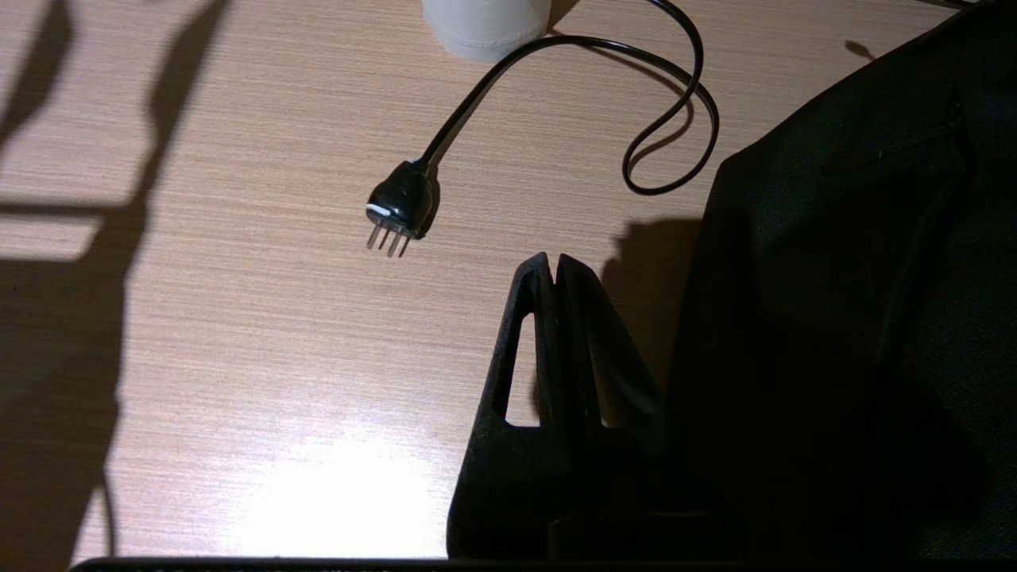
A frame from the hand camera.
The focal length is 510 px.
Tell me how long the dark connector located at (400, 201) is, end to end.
1.9 inches
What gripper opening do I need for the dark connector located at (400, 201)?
1.2 inches
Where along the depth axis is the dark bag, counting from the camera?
6.4 inches
